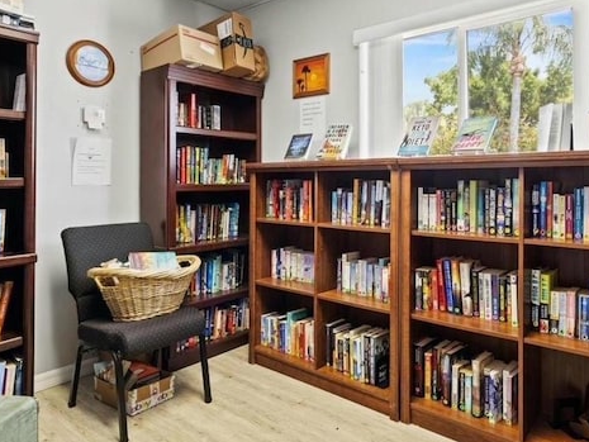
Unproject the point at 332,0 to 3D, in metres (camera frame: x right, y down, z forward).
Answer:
(0.25, -1.44, 2.92)

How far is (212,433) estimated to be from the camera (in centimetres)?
220

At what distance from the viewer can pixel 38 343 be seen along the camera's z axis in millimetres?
2658

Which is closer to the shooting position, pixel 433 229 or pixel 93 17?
pixel 433 229

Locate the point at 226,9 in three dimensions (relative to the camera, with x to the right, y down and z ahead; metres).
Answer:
(-0.53, -1.63, 3.46)

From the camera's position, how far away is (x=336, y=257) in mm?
2800

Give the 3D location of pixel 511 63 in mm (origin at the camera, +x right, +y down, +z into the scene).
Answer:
(1117, -811, 2314)

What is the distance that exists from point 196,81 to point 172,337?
5.14ft

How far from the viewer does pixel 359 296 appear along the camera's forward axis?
2.60m

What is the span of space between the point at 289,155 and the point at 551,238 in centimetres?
163

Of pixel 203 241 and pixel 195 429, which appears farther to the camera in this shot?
pixel 203 241

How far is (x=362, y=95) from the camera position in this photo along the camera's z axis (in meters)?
2.80

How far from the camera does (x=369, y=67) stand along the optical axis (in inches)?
110

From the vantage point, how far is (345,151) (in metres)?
2.77

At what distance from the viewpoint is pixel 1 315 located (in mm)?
2252

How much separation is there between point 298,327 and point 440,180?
3.94 feet

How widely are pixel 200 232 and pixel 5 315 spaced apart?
1.21 meters

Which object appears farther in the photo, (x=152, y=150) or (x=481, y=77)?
(x=152, y=150)

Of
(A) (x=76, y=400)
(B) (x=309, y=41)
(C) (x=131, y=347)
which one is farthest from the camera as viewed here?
(B) (x=309, y=41)

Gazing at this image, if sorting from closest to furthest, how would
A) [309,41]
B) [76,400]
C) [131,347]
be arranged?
[131,347] → [76,400] → [309,41]

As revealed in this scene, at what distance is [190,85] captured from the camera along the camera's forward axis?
10.1ft

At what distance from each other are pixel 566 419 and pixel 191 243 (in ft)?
7.26

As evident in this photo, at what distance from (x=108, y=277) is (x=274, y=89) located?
180 centimetres
